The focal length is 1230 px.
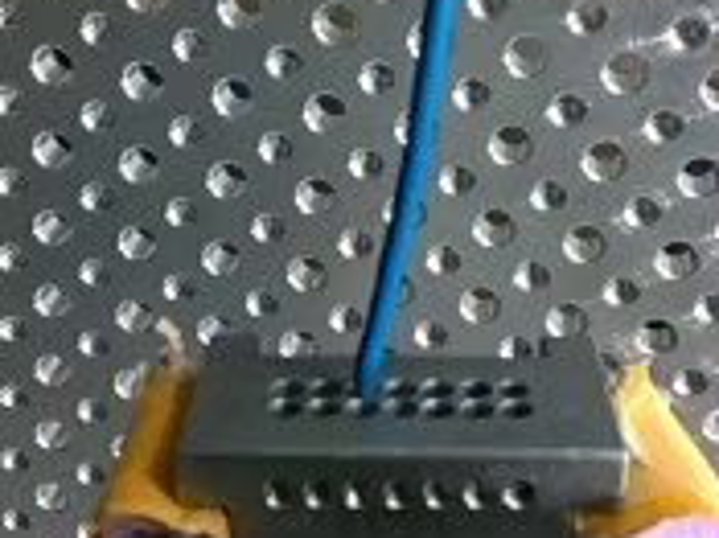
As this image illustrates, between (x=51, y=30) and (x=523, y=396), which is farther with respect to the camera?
(x=51, y=30)

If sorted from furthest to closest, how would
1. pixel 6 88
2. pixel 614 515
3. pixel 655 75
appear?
pixel 6 88 > pixel 655 75 > pixel 614 515

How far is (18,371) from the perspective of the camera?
12.18 inches

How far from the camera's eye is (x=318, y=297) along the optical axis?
0.286 m

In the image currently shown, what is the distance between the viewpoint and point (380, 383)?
0.399 ft

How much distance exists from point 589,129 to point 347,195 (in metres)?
0.055

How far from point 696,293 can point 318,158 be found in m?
0.088

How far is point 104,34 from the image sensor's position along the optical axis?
0.862ft

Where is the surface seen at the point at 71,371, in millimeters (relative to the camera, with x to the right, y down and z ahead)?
(-71, 25, 307)

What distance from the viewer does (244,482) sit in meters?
0.115

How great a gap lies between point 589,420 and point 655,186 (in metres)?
0.153

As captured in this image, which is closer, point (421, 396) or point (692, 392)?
point (421, 396)

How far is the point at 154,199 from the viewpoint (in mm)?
280

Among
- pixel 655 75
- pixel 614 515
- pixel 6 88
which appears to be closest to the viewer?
pixel 614 515

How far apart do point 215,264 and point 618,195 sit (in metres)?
0.093

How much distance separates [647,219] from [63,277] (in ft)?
0.445

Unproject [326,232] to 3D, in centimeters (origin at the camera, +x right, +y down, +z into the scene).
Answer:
(-0.7, -0.8, 27.7)

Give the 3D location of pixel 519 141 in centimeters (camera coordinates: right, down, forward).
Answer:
(3.4, -2.7, 26.4)

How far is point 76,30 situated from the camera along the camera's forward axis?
0.863 ft

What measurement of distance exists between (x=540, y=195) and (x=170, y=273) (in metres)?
0.088

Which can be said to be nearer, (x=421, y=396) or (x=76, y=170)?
(x=421, y=396)

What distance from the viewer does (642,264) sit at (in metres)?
0.269

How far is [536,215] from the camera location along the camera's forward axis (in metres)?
0.267
